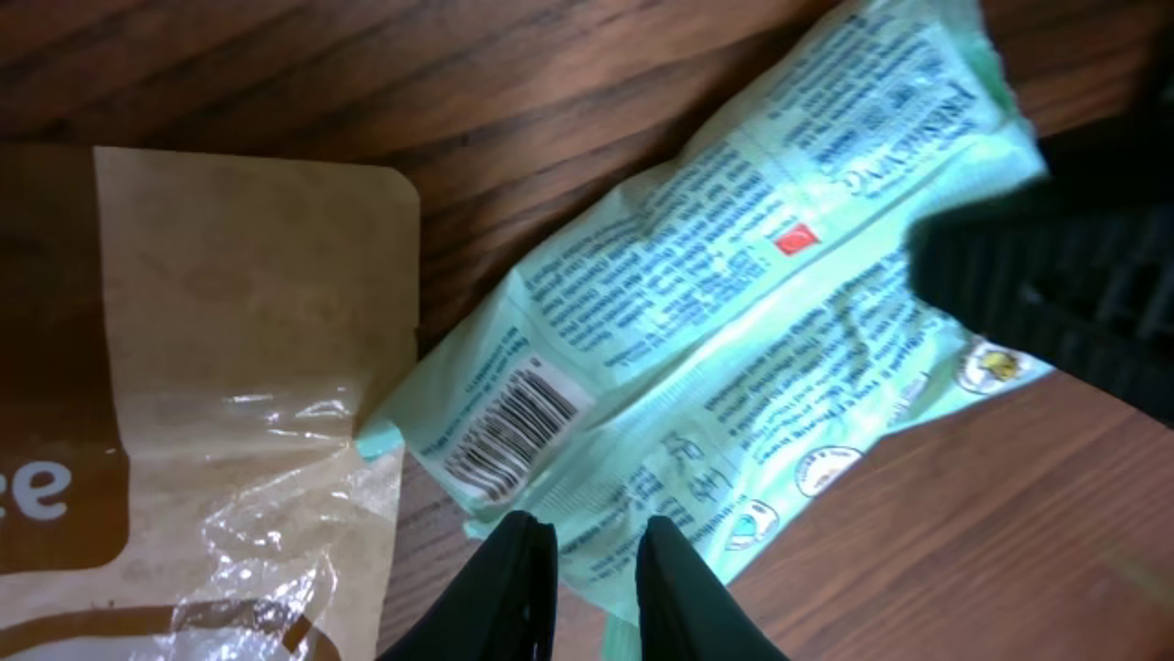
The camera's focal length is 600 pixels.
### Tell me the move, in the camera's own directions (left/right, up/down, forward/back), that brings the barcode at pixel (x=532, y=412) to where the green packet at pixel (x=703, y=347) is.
29 mm right; 11 mm up; 4 mm back

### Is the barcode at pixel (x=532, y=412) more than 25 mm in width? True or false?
false

